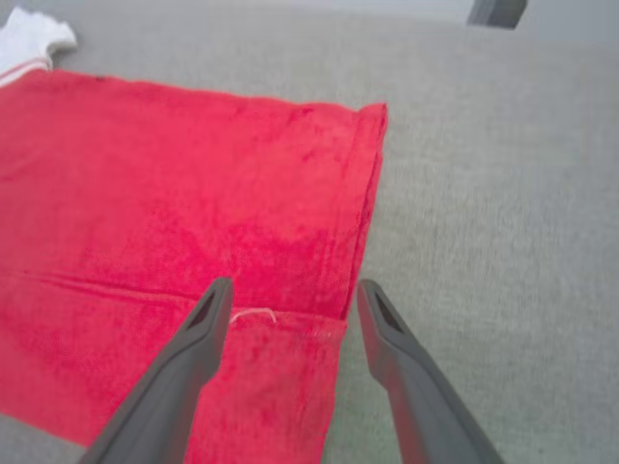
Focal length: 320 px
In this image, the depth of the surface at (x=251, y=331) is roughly 17cm.
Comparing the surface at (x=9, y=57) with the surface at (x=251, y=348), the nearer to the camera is the surface at (x=251, y=348).
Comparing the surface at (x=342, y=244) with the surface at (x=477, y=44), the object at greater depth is the surface at (x=477, y=44).
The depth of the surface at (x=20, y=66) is 26cm.
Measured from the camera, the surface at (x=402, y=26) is 27cm away.
